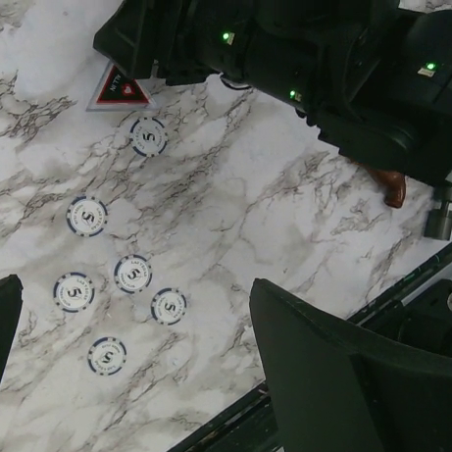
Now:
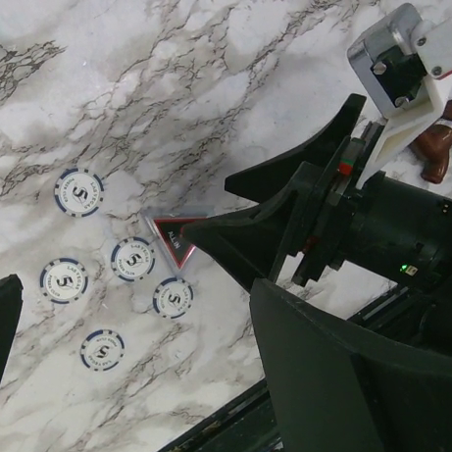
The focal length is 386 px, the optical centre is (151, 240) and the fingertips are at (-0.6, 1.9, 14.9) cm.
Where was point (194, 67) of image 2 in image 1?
[180, 114]
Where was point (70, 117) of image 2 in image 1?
[79, 155]
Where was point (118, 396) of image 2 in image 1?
[121, 401]
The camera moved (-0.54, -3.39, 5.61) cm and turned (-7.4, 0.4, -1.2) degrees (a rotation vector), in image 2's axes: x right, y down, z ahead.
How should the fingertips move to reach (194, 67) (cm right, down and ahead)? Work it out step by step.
Same point in image 1: (180, 114)
Lens distortion: small
Corrected for the turn = (180, 114) rotated by (7.4, -0.4, 1.2) degrees = (182, 57)
Disparity in x = 182 - 194 = -12 px
Pixels from centre = 182 - 151 = 31 px
Depth = (focal length * move right - pixels from centre * move ahead) / disparity = (386 * (-0.54) - 31 * 5.61) / (-12) = (-208.44 - 173.91) / (-12) = -382.35 / (-12) = 31.9 cm
Right of the camera ≈ 3.6 cm
Down from the camera ≈ -14.4 cm
From the fingertips = (right, down, depth) - fingertips = (3.6, -14.4, 31.9) - (-0.6, 1.9, 14.9) = (4.2, -16.3, 17.0) cm
Between the fingers? no
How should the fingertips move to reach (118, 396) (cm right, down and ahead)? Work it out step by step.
Same point in image 1: (121, 401)
Lens distortion: small
Corrected for the turn = (121, 401) rotated by (7.4, -0.4, 1.2) degrees = (117, 345)
Disparity in y = 345 - 396 = -51 px
Pixels from centre = 345 - 240 = 105 px
Depth = (focal length * move down - pixels from centre * move ahead) / disparity = (386 * (-3.39) - 105 * 5.61) / (-51) = (-1308.54 - 589.05) / (-51) = -1897.59 / (-51) = 37.2 cm
Right of the camera ≈ -3.3 cm
Down from the camera ≈ 15.3 cm
From the fingertips = (right, down, depth) - fingertips = (-3.3, 15.3, 37.2) - (-0.6, 1.9, 14.9) = (-2.7, 13.4, 22.3) cm
Between the fingers? no
